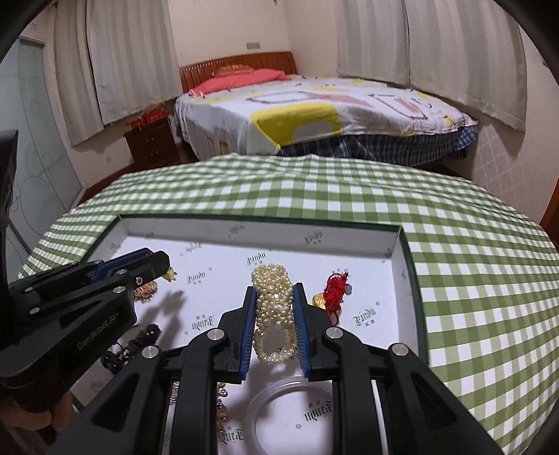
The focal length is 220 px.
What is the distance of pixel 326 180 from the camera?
0.273 meters

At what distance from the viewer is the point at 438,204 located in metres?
0.227

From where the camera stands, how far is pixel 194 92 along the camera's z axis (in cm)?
162.6

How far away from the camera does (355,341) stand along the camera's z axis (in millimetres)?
67

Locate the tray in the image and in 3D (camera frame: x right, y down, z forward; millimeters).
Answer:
(261, 222), at (-16, -4, 190)

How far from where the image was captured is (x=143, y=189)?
342 millimetres

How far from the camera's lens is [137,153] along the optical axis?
161.7 cm

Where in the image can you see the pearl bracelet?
[273, 308]

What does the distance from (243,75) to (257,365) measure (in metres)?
2.150

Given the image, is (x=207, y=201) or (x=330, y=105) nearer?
(x=207, y=201)

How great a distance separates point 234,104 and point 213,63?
1.931 metres

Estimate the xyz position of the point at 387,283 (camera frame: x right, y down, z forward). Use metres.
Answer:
(0.089, 0.045, 0.158)

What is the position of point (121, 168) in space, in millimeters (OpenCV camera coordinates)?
(-1728, -677, 1872)

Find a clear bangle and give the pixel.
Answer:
[291,404]

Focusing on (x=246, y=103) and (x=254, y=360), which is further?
(x=246, y=103)

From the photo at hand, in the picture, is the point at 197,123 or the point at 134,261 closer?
the point at 134,261

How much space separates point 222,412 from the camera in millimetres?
94

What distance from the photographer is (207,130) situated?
703mm

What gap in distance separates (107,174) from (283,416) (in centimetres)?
266.5
